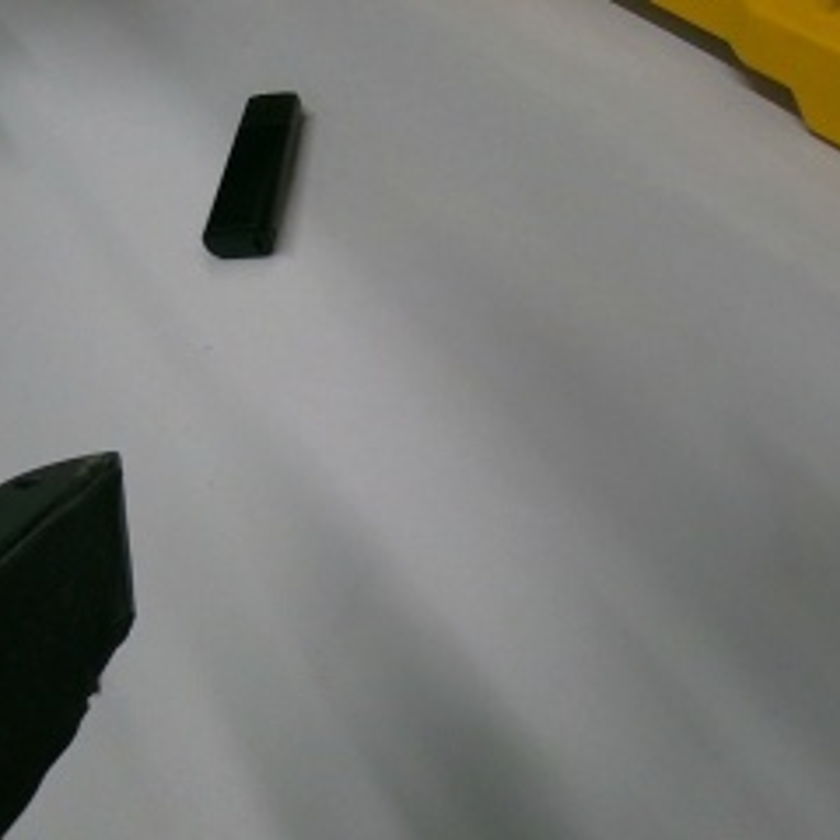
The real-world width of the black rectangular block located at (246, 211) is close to 2 centimetres.
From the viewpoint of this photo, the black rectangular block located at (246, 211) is 20 centimetres away.
